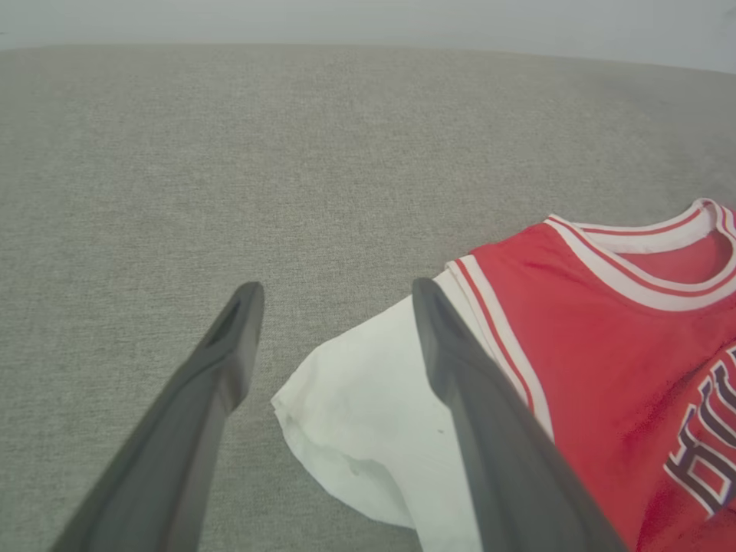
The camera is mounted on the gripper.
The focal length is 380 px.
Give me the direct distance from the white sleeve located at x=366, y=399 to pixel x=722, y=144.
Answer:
42.5 cm
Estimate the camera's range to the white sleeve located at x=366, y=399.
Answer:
19.0 cm
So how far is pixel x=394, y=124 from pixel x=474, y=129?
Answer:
6.8 cm
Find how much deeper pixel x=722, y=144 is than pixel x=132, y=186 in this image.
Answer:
11.5 cm
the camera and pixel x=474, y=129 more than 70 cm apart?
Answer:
no
